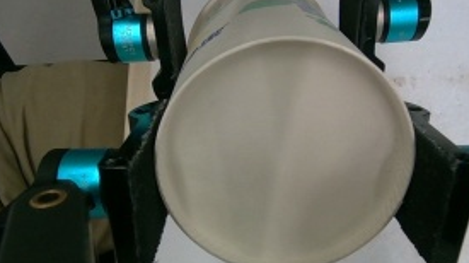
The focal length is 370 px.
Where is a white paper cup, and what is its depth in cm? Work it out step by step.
Location: (283, 144)
Opposite edges: (179, 223), (360, 54)
Size in the image = sqrt((360 - 179)**2 + (223 - 54)**2) = 248 px
True size ~ 5.4 cm
Distance = focal length * true size / size in the image = 370 * 5.4 / 248 = 8.1 cm
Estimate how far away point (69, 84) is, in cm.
34.0
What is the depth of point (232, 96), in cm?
7.5
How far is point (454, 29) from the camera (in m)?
0.255
